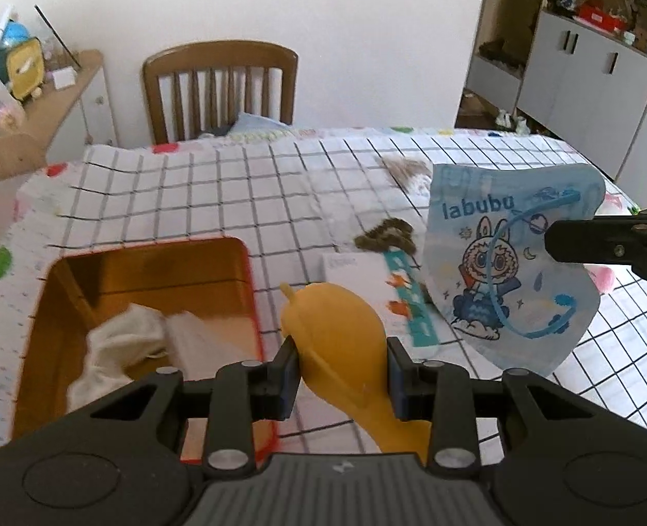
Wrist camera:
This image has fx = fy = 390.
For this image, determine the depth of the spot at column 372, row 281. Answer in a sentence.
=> The camera is 34.0cm from the spot at column 372, row 281.
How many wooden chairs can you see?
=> You can see one wooden chair.
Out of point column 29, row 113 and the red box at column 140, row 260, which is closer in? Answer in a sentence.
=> It looks like the red box at column 140, row 260 is nearer.
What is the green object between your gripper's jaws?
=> It's yellow, not green; it looks like a smooth, rounded object.
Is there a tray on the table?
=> Yes, there is a tray on the left side of the table.
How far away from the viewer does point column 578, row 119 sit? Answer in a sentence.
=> Its depth is about 192.0cm.
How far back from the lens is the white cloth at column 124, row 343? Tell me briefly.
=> Approximately 25.2cm.
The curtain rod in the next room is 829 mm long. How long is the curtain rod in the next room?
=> The curtain rod in the next room is 829 mm long.
